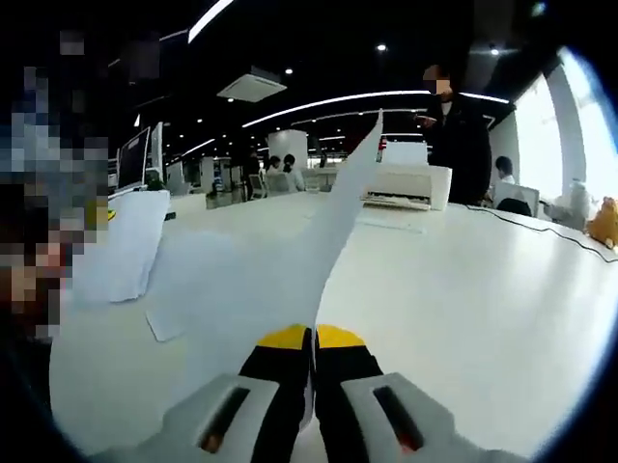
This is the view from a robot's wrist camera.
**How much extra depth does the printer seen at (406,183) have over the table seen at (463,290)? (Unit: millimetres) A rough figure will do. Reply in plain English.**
That's about 478 mm.

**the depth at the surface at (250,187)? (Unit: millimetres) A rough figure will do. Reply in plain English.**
3861 mm or so.

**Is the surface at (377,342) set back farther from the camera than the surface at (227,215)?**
Nope

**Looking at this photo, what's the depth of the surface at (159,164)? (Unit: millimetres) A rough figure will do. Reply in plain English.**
2533 mm or so.

